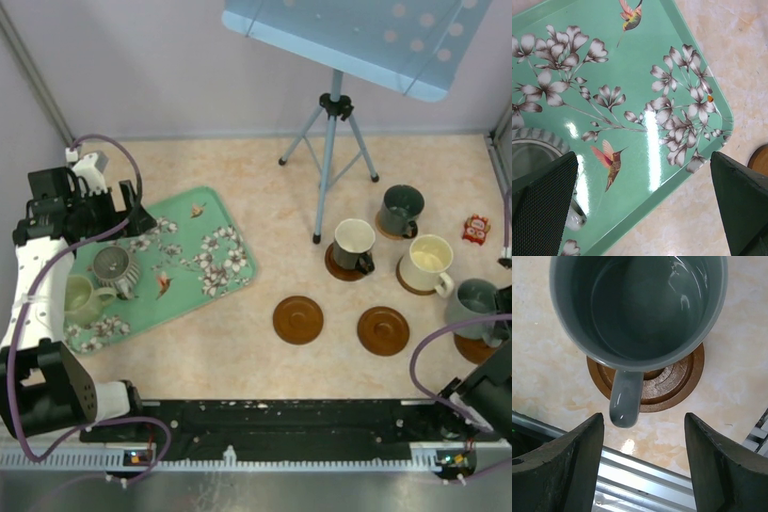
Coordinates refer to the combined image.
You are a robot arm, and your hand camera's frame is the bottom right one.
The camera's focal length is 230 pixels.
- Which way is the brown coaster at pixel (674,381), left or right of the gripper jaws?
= right
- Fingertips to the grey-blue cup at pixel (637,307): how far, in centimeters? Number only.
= 9.9
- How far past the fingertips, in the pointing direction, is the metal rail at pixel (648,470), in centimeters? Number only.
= 2.1
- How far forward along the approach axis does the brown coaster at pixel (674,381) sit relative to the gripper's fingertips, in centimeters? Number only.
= 6.7
